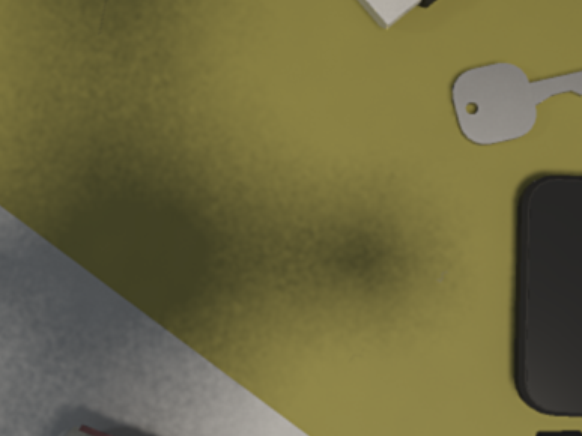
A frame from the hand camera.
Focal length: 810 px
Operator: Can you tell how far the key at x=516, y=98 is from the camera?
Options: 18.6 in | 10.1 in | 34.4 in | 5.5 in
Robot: 10.1 in
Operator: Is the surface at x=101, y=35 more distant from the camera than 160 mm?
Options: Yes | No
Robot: Yes
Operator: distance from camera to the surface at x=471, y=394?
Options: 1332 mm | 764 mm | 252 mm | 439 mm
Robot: 252 mm
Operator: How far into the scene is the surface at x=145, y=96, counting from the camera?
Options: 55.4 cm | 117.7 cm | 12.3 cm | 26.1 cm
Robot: 26.1 cm
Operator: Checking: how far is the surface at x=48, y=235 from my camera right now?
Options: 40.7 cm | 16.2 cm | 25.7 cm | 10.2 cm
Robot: 25.7 cm
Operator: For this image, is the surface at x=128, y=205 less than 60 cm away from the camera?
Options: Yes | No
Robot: Yes
